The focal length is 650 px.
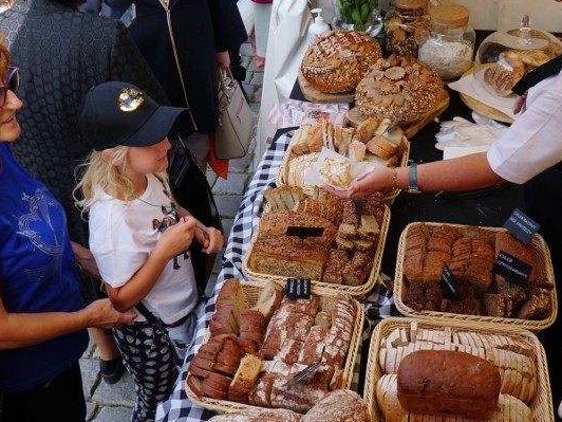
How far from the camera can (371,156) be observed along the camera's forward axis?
2.83 metres

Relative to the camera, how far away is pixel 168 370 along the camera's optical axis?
268cm

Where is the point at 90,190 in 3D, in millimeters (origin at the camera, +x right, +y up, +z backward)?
(-669, 71, -2291)

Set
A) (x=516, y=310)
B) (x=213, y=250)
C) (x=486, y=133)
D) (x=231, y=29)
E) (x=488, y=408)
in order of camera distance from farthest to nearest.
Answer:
1. (x=231, y=29)
2. (x=486, y=133)
3. (x=213, y=250)
4. (x=516, y=310)
5. (x=488, y=408)

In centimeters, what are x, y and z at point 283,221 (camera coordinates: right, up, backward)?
(1, -4, -245)

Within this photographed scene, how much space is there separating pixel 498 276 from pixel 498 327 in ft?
0.72

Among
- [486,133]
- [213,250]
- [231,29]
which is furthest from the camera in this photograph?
[231,29]

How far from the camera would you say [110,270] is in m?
2.29

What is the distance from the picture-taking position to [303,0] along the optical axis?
398 cm

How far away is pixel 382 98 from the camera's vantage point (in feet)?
9.91

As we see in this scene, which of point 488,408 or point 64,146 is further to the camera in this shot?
point 64,146

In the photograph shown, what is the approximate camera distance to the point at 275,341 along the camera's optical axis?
207 centimetres

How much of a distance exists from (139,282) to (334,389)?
31.4 inches

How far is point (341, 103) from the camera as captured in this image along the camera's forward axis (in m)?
3.39

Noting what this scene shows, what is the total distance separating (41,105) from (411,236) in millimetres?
1512

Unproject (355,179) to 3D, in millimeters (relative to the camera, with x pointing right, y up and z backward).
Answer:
(299, 127, -2580)

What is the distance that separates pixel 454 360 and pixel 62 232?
1311mm

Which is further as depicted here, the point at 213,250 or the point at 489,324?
the point at 213,250

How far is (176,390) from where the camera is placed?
2144mm

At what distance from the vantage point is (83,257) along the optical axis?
2.50 m

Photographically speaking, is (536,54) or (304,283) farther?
(536,54)

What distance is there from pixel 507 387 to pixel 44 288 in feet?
4.84

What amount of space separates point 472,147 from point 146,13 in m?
1.71
